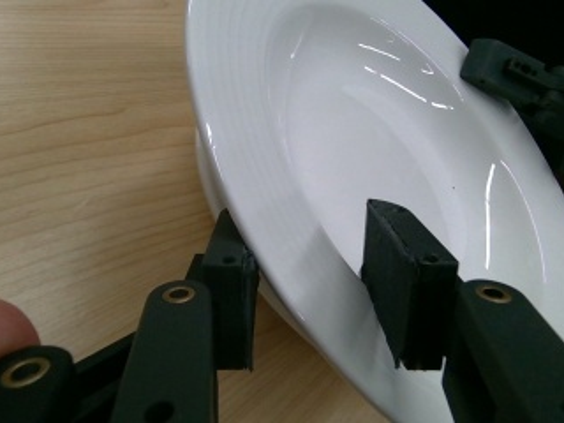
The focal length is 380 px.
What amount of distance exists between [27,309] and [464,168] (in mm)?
212

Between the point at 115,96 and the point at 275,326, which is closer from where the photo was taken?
the point at 275,326

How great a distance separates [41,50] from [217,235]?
0.582ft

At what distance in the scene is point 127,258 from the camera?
0.523 feet

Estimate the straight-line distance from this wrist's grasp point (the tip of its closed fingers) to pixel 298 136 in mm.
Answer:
67

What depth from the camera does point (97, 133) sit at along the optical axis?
18.6 cm

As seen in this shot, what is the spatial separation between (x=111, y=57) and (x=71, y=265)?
0.437 ft

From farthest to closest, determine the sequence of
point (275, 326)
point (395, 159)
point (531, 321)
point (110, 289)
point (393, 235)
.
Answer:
point (395, 159) > point (275, 326) > point (110, 289) > point (393, 235) > point (531, 321)

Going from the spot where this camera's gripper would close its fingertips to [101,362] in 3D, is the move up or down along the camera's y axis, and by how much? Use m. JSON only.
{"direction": "down", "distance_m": 0.017}

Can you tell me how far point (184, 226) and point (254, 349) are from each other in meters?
0.066

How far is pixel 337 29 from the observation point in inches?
7.41

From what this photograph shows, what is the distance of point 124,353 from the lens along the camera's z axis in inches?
2.59

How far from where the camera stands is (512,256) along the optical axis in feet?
0.644

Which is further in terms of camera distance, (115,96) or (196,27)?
(115,96)

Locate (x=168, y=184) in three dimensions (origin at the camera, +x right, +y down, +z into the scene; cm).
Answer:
(-5.7, -1.4, 19.1)

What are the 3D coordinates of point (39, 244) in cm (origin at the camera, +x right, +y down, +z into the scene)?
(-9.2, 1.2, 14.4)

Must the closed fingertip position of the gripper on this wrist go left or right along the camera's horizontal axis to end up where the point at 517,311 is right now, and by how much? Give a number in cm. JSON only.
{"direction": "right", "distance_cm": 3.2}

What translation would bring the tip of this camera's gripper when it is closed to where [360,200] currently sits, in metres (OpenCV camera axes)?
(0.028, -0.013, 0.065)

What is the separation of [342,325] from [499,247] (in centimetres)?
14.9

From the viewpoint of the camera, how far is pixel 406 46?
20.3 cm

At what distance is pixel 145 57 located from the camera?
0.235 metres

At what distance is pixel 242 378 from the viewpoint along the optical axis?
0.158 metres

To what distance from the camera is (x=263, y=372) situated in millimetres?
164

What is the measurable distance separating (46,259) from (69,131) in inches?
2.65

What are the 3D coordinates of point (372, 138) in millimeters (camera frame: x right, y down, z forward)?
(46, -37, 195)

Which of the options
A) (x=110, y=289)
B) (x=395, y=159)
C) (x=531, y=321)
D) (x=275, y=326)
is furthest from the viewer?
(x=395, y=159)
